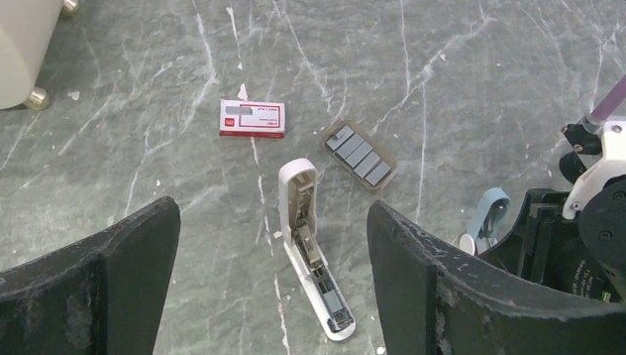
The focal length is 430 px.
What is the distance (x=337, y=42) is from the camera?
526 millimetres

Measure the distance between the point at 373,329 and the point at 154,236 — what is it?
0.331 metres

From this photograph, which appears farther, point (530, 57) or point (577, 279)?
point (530, 57)

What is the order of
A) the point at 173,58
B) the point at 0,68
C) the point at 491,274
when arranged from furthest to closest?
1. the point at 173,58
2. the point at 0,68
3. the point at 491,274

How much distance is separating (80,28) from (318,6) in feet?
0.945

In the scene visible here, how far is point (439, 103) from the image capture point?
52.1 centimetres

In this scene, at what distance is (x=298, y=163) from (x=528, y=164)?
1.051 ft

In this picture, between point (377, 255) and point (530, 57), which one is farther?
point (530, 57)

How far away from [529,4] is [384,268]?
2.094ft

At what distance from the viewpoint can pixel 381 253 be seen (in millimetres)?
128

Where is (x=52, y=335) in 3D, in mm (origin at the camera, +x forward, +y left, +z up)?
(69, 43, -26)

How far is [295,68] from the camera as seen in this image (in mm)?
500

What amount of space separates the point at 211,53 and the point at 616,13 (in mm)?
603

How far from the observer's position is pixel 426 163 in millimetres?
486

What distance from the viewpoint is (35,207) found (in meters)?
0.386

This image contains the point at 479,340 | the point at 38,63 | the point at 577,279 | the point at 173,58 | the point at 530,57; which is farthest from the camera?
the point at 530,57

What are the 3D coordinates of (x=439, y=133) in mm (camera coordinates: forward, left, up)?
(504, -146, 52)

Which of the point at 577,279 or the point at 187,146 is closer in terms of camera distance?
the point at 577,279

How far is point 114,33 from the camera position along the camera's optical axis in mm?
470

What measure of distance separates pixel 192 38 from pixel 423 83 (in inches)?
11.17

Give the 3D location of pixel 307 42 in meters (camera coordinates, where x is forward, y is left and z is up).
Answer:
(0.518, 0.007, 0.166)

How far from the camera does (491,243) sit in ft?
1.441

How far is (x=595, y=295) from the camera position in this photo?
0.933 ft
